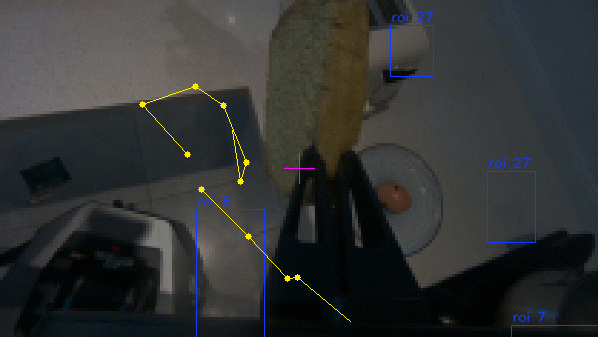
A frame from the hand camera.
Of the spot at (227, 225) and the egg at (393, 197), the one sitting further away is the spot at (227, 225).
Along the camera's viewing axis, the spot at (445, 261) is 51.5 cm out.
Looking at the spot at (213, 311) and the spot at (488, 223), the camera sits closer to the spot at (488, 223).
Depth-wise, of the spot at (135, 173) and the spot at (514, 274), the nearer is the spot at (514, 274).
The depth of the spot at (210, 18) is 51.0 cm.
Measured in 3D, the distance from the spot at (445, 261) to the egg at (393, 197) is 16.7 cm.
